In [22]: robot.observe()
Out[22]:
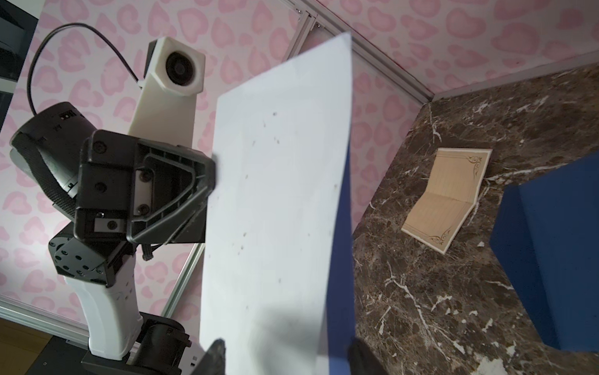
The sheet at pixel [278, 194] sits 0.104 metres from the camera.
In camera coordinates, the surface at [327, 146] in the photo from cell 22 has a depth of 0.088 metres.
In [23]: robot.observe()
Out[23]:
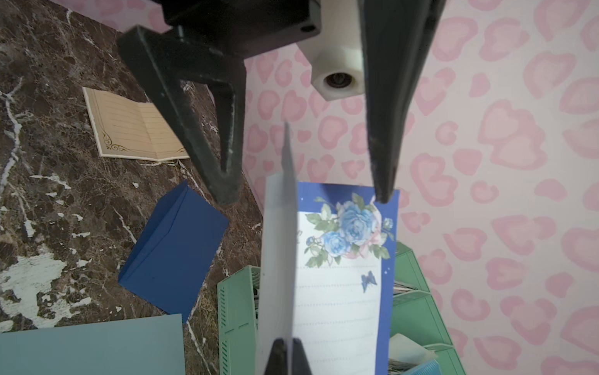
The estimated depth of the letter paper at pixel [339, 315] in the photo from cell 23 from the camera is 0.136 metres.
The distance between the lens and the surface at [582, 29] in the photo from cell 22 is 0.423 metres.
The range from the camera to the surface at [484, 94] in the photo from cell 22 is 0.584 metres.
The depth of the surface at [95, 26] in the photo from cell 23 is 0.532 metres.
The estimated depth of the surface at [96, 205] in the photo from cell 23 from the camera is 0.362 metres.
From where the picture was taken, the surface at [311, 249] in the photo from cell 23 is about 0.132 metres away.
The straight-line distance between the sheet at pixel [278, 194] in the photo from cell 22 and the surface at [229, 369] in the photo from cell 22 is 0.090 metres.
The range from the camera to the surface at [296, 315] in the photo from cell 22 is 0.096 metres.
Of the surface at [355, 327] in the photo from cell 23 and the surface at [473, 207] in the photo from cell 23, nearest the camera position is the surface at [355, 327] in the photo from cell 23.
